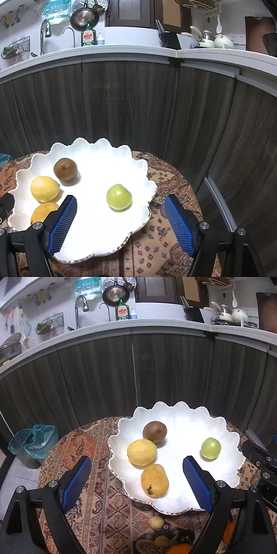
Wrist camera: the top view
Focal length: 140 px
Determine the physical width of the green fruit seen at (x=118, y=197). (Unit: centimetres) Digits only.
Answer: 5.0
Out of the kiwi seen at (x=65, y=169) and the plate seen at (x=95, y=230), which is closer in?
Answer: plate
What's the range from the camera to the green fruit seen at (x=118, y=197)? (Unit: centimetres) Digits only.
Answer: 24.2
